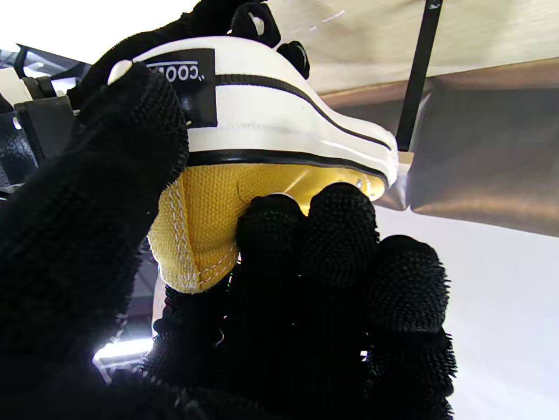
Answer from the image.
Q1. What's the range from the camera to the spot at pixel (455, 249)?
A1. 20.2 inches

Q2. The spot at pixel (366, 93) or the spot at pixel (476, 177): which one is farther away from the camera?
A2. the spot at pixel (366, 93)

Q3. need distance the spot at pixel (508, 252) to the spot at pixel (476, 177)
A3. 4.4 inches

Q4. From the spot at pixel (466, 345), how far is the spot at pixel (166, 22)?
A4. 25.4 inches

